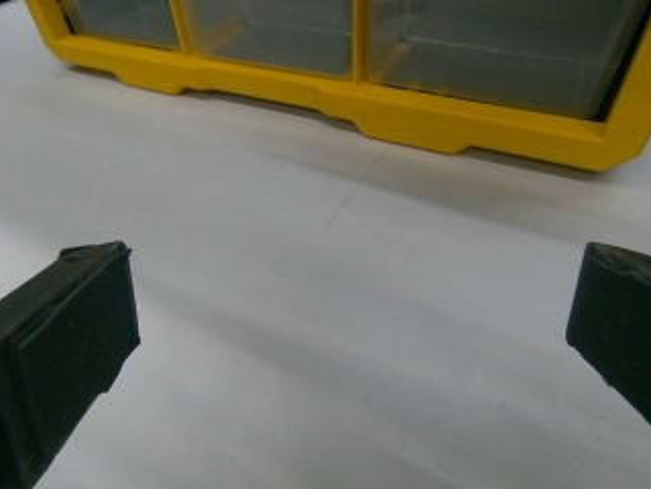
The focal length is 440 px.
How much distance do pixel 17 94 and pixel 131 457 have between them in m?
0.298

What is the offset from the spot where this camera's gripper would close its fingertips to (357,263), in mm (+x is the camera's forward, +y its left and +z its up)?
(69, -7, -1)

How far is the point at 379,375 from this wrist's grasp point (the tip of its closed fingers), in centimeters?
5.0

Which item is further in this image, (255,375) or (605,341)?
(255,375)

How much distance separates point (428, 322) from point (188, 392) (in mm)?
86

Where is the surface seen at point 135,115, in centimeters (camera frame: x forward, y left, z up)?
(28.1, 12.3, 8.3)

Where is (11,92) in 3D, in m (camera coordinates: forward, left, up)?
(0.312, 0.228, 0.110)

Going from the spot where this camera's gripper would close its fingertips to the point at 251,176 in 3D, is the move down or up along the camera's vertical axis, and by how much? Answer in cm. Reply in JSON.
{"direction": "up", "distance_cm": 4.2}

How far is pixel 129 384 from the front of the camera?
146 millimetres

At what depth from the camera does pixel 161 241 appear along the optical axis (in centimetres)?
19.5

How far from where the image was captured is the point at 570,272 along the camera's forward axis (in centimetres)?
17.3

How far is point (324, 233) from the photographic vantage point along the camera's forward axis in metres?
0.195

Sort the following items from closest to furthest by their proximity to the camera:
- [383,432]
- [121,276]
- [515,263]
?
1. [121,276]
2. [383,432]
3. [515,263]

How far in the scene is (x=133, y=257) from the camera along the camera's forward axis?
0.621 feet

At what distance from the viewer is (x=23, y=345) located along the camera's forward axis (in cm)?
5.7

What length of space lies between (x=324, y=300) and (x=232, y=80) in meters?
0.169

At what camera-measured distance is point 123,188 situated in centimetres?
22.4

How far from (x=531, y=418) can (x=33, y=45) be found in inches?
18.23

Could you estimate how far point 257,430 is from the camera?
0.439 feet

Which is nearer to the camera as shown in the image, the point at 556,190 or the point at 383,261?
the point at 383,261

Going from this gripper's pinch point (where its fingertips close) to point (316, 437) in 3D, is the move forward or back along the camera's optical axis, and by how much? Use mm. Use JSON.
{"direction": "forward", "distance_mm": 19}

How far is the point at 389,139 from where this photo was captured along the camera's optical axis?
24.1 cm

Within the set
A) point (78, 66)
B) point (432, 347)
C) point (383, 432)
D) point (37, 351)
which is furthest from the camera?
point (78, 66)

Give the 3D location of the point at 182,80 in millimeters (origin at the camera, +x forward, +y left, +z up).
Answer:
(286, 94, 107)

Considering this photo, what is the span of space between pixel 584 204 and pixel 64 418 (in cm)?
21.1

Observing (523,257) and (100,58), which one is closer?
(523,257)

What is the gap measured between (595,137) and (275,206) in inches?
5.69
